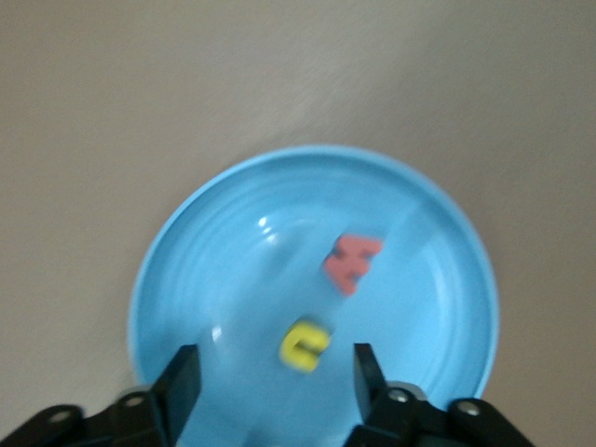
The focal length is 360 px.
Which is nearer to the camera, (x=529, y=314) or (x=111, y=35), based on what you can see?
(x=111, y=35)

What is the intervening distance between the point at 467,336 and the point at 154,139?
21.0cm

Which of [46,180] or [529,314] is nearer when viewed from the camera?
[46,180]

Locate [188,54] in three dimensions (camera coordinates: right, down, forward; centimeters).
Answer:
(-6.2, -9.5, 19.9)

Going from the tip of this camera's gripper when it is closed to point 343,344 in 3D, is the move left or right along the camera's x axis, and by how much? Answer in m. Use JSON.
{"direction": "right", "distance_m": 0.036}

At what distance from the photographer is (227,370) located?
0.212m

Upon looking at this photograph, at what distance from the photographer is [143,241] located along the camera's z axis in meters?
0.208

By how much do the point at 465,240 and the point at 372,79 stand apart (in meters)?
0.103

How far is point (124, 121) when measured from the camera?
0.201m

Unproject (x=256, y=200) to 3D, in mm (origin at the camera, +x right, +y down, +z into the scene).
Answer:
(-24, -13, 200)

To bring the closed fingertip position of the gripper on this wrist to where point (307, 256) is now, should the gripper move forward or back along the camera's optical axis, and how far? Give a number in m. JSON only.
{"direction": "forward", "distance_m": 0.044}

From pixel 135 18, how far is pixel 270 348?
20.1 cm

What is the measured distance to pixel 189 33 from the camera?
0.197 m

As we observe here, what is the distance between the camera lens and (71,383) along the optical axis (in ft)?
0.702

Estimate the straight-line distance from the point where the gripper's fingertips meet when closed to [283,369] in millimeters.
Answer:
53

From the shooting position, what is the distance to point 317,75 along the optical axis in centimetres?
20.3

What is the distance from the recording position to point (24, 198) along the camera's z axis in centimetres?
20.2

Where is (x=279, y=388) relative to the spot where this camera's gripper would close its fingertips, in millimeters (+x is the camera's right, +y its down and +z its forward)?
(-1, 37, 47)

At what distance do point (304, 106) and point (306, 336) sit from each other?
131 mm

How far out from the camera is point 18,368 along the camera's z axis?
21.1 centimetres

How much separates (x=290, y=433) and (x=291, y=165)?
0.520 feet

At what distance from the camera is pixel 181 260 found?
0.652 ft

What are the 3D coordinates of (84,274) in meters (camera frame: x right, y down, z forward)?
(-0.126, 0.029, 0.208)

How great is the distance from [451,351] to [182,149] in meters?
0.194
